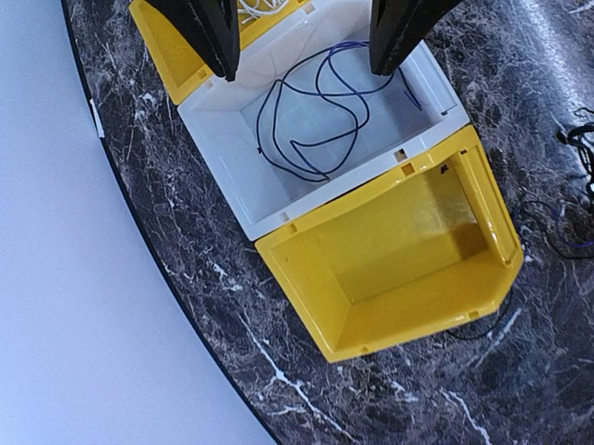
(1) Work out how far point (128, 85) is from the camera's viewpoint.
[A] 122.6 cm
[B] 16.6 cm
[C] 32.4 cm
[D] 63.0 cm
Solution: C
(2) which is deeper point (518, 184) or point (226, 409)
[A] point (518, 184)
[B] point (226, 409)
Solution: B
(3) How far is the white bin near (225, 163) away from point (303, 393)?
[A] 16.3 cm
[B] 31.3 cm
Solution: B
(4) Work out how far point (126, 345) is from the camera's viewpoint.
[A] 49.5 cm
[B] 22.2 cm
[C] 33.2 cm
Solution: C
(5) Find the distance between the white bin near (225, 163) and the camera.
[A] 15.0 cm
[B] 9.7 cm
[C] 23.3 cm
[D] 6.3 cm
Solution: C
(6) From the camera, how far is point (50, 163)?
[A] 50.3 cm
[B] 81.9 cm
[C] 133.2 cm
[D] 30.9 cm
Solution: D
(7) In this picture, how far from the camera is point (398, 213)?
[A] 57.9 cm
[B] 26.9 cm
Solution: B
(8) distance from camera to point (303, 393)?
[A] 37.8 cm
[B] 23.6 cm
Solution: A
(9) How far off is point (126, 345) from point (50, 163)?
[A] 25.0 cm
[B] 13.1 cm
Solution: A
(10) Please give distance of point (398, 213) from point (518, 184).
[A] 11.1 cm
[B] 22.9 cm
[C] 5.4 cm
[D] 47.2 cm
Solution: A
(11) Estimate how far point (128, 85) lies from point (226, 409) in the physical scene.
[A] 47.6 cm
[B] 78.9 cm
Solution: A
